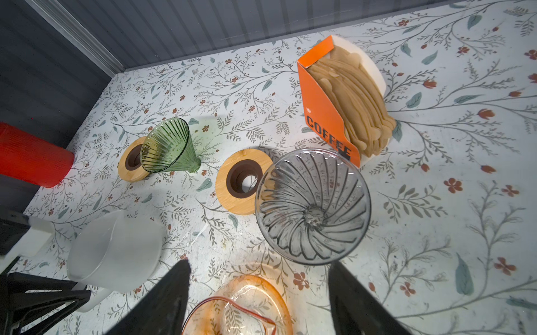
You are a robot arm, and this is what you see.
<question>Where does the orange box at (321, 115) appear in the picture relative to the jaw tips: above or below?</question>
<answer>Above</answer>
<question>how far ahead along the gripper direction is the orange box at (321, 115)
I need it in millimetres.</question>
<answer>190 mm</answer>
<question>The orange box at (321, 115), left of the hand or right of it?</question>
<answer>Right</answer>
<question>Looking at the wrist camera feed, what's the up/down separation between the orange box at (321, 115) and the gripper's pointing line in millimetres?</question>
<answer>Up: 28 mm</answer>
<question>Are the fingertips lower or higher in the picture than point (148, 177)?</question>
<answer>Lower</answer>
